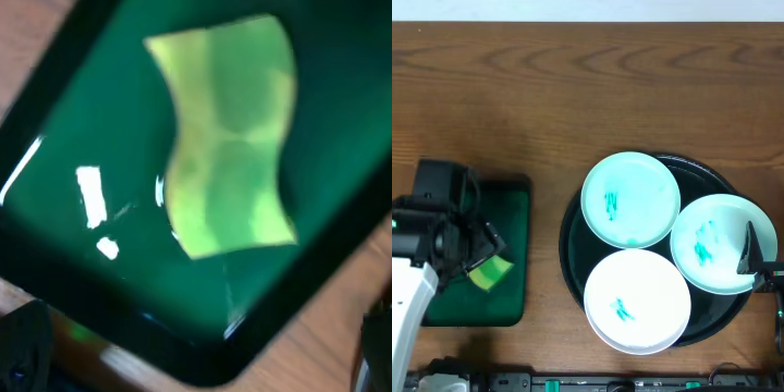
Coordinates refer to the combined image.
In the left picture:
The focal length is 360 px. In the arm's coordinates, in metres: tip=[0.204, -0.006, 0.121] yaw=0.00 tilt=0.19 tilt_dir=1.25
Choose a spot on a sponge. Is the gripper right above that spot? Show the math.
Sponge: pixel (227, 133)
Going straight down, the gripper lands at: (194, 202)
Error right in the picture ≈ 0.017 m
Error up in the picture ≈ 0.038 m
Picture right, in the arm's axes = (cos(yaw), sin(yaw)) = (cos(0.00), sin(0.00)) = (1.000, 0.000)
Picture up, in the arm's axes = (-sin(yaw), cos(yaw)) = (0.000, 1.000)
Move = error right × picture right + error up × picture up = 0.017 × (1.000, 0.000) + 0.038 × (0.000, 1.000) = (0.017, 0.038) m
Goal = tip + move = (0.204, -0.006) + (0.017, 0.038) = (0.221, 0.032) m
Length of the move = √(0.017² + 0.038²) = 0.042 m
Lined up (within 0.02 m)? 0.042 ≥ 0.02, so no
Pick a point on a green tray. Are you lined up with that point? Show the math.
Green tray: pixel (370, 129)
Going straight down, the gripper lands at: (194, 202)
Error right in the picture ≈ 0.107 m
Error up in the picture ≈ 0.039 m
Picture right, in the arm's axes = (cos(yaw), sin(yaw)) = (cos(0.00), sin(0.00)) = (1.000, 0.000)
Picture up, in the arm's axes = (-sin(yaw), cos(yaw)) = (0.000, 1.000)
Move = error right × picture right + error up × picture up = 0.107 × (1.000, 0.000) + 0.039 × (0.000, 1.000) = (0.107, 0.039) m
Goal = tip + move = (0.204, -0.006) + (0.107, 0.039) = (0.311, 0.033) m
Length of the move = √(0.107² + 0.039²) = 0.114 m
Lined up (within 0.02 m)? 0.114 ≥ 0.02, so no
